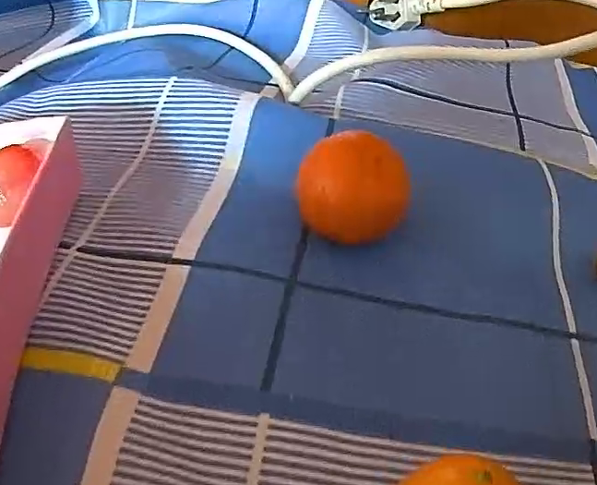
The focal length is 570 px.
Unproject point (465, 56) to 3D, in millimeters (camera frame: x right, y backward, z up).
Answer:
(63, -218, 79)

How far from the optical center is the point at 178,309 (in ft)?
0.559

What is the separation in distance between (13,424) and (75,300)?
4.6 cm

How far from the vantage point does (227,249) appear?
193 millimetres

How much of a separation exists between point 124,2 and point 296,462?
35.9 centimetres

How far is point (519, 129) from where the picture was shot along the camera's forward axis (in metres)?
0.279

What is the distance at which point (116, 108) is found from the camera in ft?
0.813

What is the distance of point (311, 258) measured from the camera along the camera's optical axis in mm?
192

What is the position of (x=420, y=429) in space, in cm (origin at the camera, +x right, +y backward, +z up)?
(3.2, -14.2, -4.9)

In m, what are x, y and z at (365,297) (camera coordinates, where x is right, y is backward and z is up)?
(0.021, -0.179, -0.017)

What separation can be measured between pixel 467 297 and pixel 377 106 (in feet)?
0.430

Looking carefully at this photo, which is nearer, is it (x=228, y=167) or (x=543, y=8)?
(x=228, y=167)

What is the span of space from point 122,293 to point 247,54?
200 mm

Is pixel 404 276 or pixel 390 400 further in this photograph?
pixel 404 276

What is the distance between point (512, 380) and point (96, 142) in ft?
0.643

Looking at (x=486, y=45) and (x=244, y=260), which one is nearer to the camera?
(x=244, y=260)

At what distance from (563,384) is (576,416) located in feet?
0.041

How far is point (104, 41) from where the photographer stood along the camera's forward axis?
12.83 inches

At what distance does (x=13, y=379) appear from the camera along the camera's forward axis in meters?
0.141

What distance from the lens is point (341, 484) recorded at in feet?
0.419

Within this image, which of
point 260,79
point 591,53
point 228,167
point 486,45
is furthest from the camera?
point 591,53

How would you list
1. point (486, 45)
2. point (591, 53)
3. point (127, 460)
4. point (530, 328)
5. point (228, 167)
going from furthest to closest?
point (591, 53)
point (486, 45)
point (228, 167)
point (530, 328)
point (127, 460)

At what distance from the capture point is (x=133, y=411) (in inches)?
5.55
